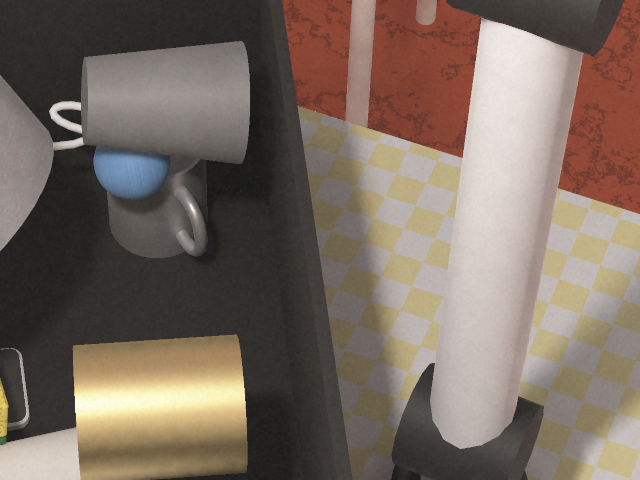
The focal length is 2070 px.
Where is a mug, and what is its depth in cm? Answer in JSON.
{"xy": [160, 408], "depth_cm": 132.7}
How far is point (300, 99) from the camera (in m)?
2.843
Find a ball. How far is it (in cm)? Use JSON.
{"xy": [130, 172], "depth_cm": 150.9}
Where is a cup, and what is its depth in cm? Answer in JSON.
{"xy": [169, 101], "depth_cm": 145.4}
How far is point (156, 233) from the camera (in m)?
1.609
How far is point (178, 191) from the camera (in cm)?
157.2
